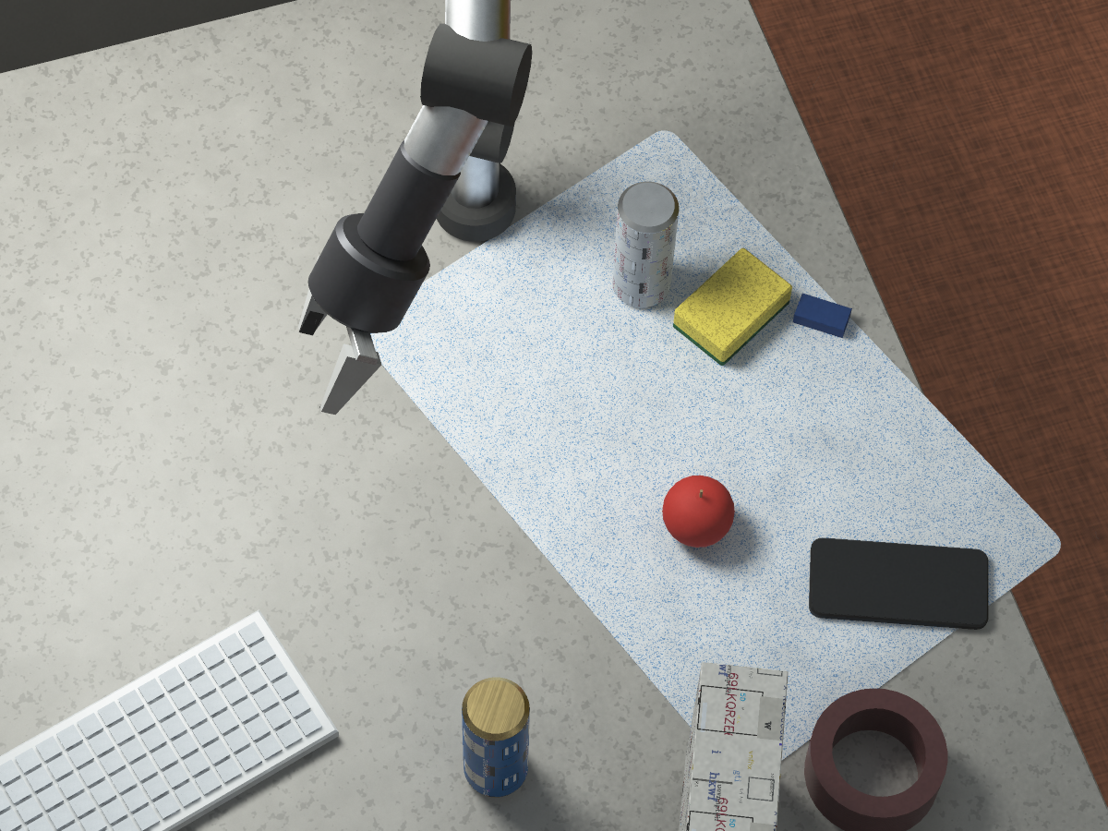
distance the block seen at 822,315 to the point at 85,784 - 0.77m
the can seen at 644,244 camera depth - 2.31m
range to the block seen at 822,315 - 2.40m
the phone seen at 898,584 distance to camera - 2.28m
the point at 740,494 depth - 2.33m
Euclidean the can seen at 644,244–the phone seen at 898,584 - 0.36m
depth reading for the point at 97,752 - 2.19m
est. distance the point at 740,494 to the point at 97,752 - 0.59m
